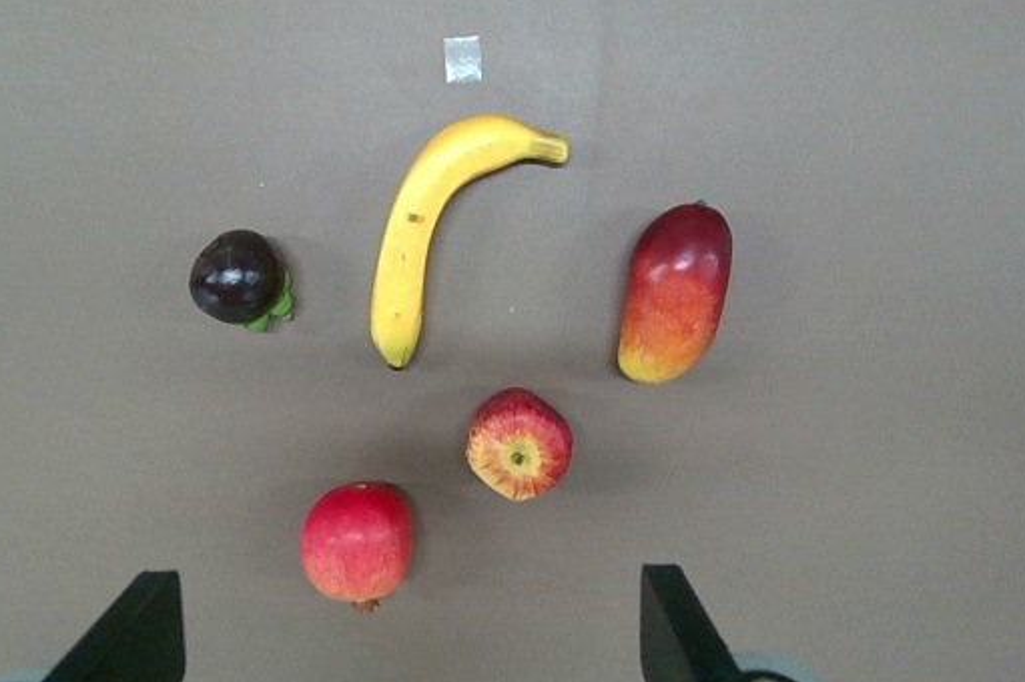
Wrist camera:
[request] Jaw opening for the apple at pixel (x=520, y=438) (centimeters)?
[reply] My estimate is 6.8 centimeters.
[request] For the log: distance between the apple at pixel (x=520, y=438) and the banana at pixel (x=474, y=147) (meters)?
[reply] About 0.188 meters, straight-line.
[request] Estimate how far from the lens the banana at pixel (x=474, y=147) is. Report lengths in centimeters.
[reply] Somewhere near 49.7 centimeters.
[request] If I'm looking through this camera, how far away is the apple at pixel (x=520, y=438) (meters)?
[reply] The apple at pixel (x=520, y=438) sits about 0.498 meters away.
